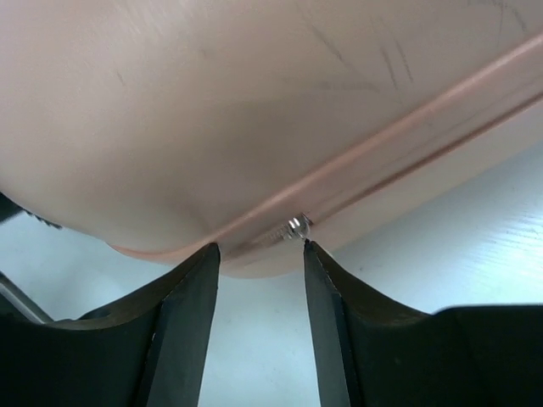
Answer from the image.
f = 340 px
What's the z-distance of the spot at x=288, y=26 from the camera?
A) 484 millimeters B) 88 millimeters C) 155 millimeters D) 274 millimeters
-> B) 88 millimeters
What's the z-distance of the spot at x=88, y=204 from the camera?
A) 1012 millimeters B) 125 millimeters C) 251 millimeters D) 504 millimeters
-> B) 125 millimeters
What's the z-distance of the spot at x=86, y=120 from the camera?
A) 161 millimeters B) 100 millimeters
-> B) 100 millimeters
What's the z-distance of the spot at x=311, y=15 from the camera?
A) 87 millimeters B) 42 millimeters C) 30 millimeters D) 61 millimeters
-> A) 87 millimeters
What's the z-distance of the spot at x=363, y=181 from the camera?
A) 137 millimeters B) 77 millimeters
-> A) 137 millimeters
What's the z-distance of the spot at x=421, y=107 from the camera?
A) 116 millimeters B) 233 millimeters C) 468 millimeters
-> A) 116 millimeters
